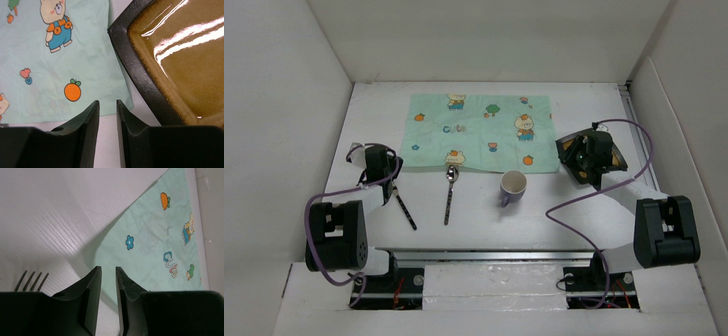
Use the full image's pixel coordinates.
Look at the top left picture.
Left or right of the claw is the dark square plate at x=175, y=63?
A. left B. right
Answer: B
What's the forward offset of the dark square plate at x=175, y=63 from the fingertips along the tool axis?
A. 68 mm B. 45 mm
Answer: B
